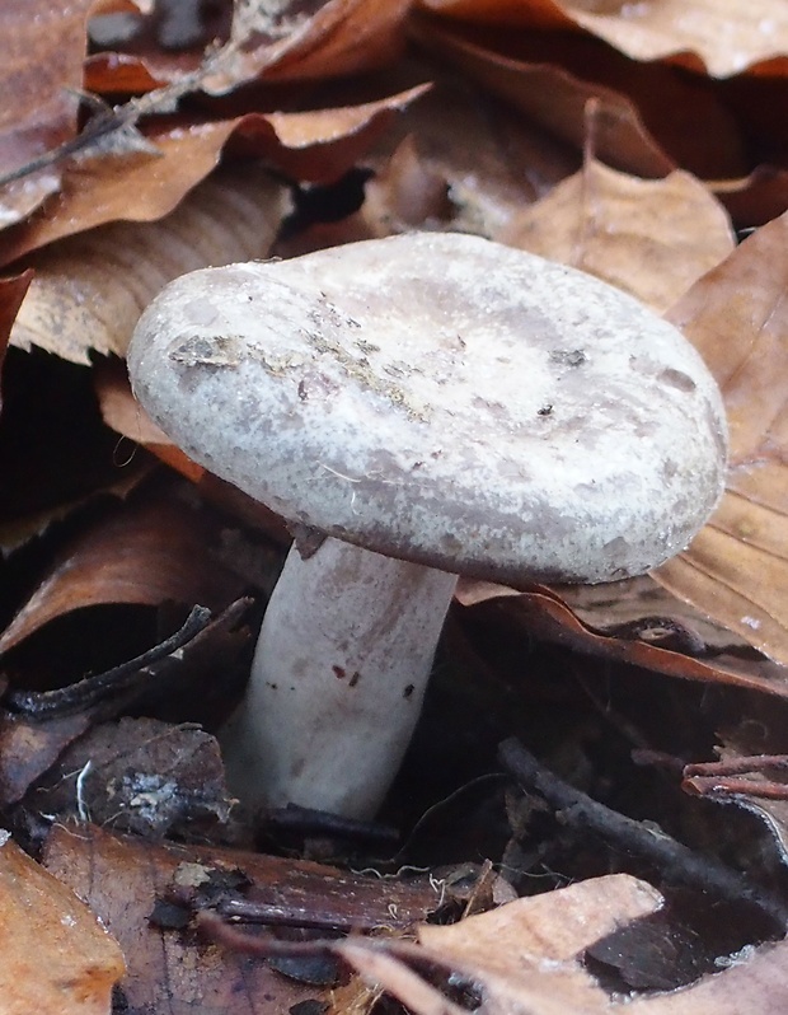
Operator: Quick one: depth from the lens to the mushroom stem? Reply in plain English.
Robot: Roughly 167 mm.
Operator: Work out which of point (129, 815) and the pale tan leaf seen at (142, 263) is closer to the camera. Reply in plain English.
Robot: Point (129, 815) is closest.
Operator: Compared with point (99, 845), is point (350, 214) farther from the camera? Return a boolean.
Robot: true
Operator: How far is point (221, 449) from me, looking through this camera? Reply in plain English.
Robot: It's about 135 mm away.
